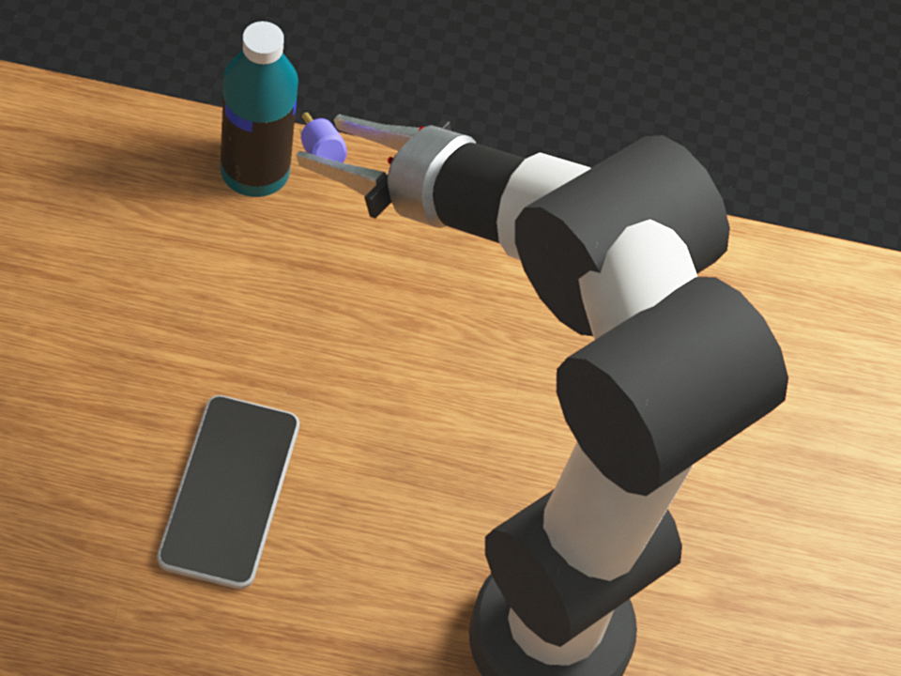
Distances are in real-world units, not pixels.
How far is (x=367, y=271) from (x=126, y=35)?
1352mm

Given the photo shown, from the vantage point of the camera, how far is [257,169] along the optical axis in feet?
5.68

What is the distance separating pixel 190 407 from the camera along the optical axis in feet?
5.43

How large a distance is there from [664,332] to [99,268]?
0.64m

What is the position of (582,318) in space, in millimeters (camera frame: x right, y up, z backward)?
(81, 12, -1335)

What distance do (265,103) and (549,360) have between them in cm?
29.8

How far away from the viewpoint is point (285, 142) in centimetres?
171.8

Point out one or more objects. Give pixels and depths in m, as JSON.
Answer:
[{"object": "plug", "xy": [322, 139], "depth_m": 1.460}, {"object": "bottle", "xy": [258, 114], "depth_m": 1.669}]

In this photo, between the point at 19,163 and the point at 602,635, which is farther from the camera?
the point at 19,163

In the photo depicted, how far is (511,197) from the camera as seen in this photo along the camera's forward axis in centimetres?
135.3

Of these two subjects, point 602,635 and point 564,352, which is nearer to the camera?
point 602,635

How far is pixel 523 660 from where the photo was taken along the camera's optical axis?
60.69 inches

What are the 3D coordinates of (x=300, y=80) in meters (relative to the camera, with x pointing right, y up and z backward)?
(-0.204, 0.351, -2.979)

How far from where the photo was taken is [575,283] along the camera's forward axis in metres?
1.32

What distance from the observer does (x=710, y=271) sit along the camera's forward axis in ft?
5.83

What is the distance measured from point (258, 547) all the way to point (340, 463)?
0.319 feet

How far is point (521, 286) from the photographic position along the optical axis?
68.78 inches

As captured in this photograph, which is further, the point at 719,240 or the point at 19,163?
the point at 19,163
